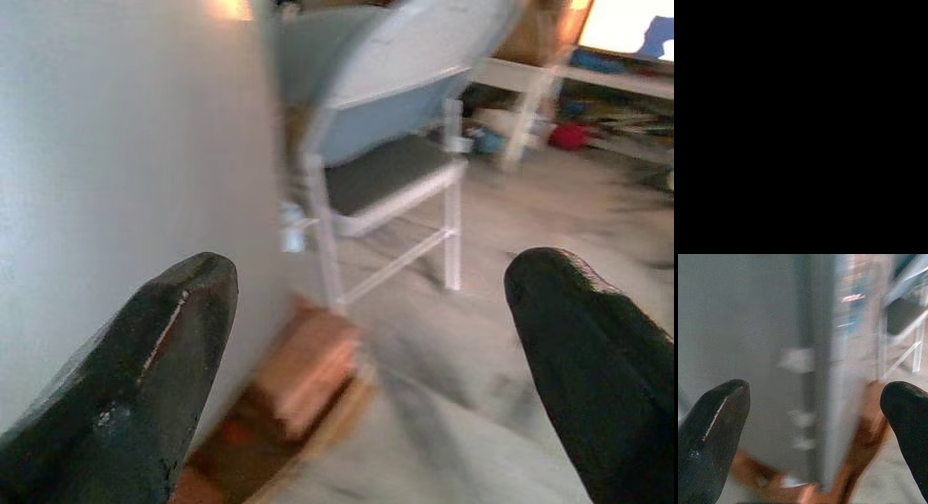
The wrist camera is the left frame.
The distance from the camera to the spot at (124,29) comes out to 33.5 cm.
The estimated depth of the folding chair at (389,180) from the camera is 85.5 cm.
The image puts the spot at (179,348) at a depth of 7.1 cm.
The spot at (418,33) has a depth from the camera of 60.1 cm.
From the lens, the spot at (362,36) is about 54.0 cm away.
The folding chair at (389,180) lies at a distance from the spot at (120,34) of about 59.1 cm.
